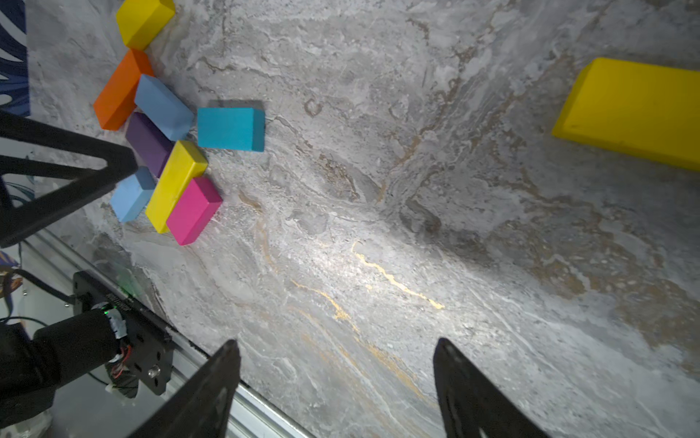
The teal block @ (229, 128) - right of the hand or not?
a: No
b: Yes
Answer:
a
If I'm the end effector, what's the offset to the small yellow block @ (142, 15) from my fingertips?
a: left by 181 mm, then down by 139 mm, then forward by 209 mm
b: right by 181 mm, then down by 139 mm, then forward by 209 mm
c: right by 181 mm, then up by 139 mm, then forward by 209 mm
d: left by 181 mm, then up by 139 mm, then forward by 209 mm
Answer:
d
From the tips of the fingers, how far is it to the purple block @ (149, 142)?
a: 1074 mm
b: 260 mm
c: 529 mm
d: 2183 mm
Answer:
b
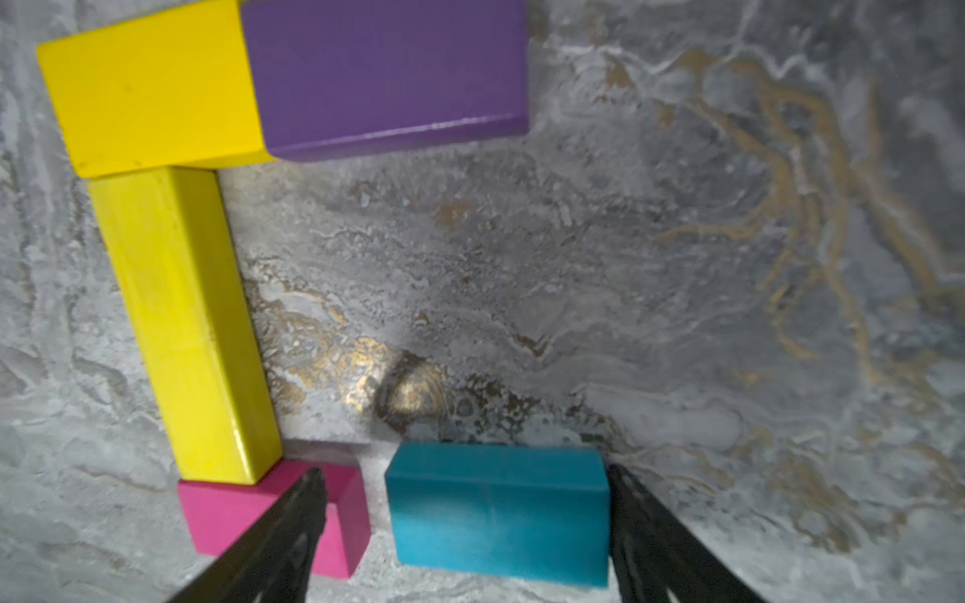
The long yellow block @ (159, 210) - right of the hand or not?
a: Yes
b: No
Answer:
b
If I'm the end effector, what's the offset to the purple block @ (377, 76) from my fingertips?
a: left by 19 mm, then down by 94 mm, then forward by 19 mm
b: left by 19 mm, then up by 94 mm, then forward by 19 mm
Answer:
b
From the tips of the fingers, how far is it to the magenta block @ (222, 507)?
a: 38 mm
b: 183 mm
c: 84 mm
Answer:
c
